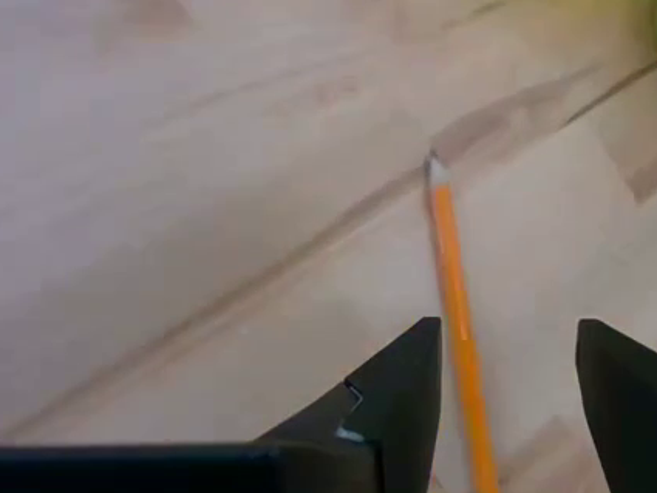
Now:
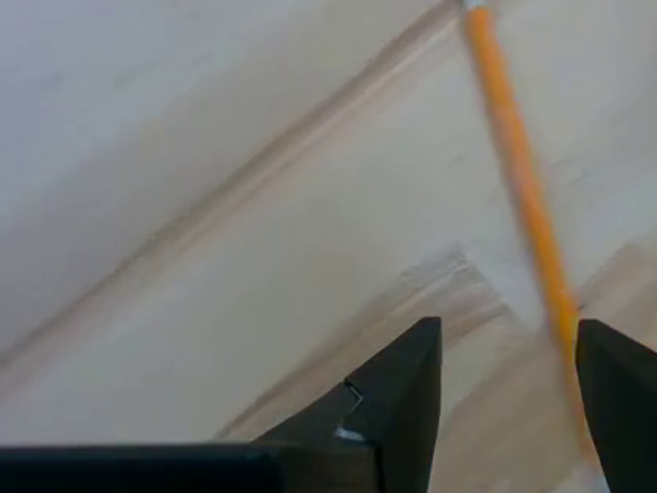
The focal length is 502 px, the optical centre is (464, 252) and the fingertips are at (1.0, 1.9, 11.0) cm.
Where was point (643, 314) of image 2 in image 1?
[565, 486]
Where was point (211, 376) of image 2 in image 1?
out of view
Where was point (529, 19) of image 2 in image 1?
[487, 197]
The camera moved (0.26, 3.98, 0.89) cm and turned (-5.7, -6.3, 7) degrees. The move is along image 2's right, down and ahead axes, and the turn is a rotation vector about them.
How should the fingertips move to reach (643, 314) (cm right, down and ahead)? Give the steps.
Same point in image 1: (565, 486)
Lens distortion: small
With the camera's turn undone = (565, 486) rotated by (5.7, 6.3, -7) degrees = (644, 417)
Disparity in y = 417 - 314 = 103 px
Pixels from centre = 417 - 252 = 165 px
Depth = (focal length × move down - pixels from centre × move ahead) / disparity = (502 × 3.98 - 165 × 0.89) / 103 = (1997.96 - 146.85) / 103 = 1851.11 / 103 = 18.0 cm
Right of the camera = (x - centre x) × depth / focal length = (643 - 464) × 18.0 / 502 = 6.4 cm
Down from the camera = (y - centre y) × depth / focal length = (314 - 252) × 18.0 / 502 = 2.2 cm
From the fingertips = (right, down, depth) - fingertips = (6.4, 2.2, 18.0) - (1.0, 1.9, 11.0) = (5.4, 0.3, 7.0) cm
If I closed now, would that point be between the fingertips? no
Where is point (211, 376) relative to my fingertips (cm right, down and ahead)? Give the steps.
Same point in image 1: out of view, so can't triangulate
Depth ≈ 14.8 cm
Right of the camera = (x - centre x) × depth / focal length = (211 - 464) × 14.8 / 502 = -7.5 cm
Down from the camera = (y - centre y) × depth / focal length = (376 - 252) × 14.8 / 502 = 3.7 cm
From the fingertips = (right, down, depth) - fingertips = (-7.5, 3.7, 14.8) - (1.0, 1.9, 11.0) = (-8.5, 1.8, 3.8) cm
If I closed now, would that point be between the fingertips? no
